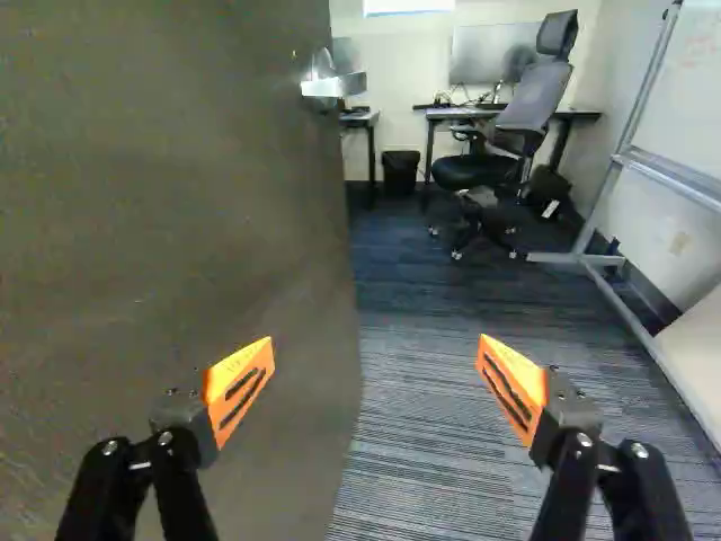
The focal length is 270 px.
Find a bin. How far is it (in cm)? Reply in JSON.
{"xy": [401, 173], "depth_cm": 257.4}
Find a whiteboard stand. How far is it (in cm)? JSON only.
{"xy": [596, 262], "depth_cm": 156.6}
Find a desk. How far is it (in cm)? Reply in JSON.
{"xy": [460, 114], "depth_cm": 196.6}
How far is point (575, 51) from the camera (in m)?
2.072
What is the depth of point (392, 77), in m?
2.312
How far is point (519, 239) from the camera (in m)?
1.972
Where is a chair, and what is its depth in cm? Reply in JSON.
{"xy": [478, 173], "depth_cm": 151.2}
